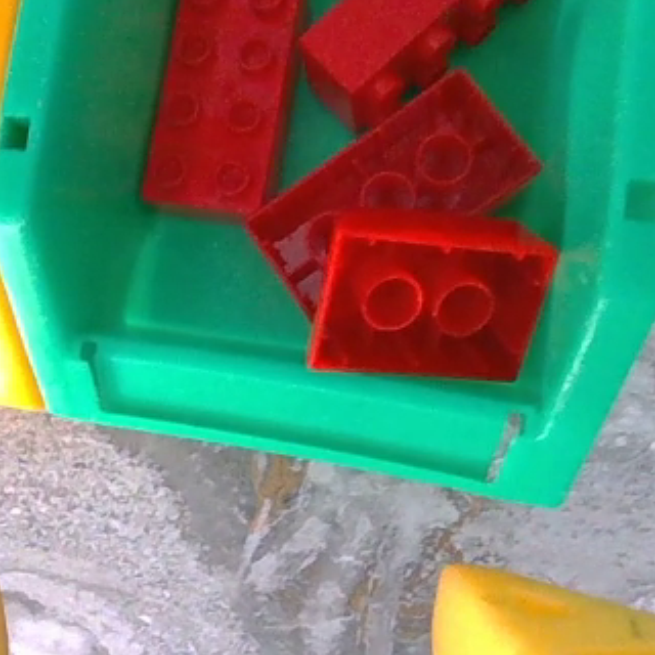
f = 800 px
Give the straight-line distance between the green bin at pixel [271, 410] and the tool tip. Reply in plain English.
=> Roughly 3.4in.
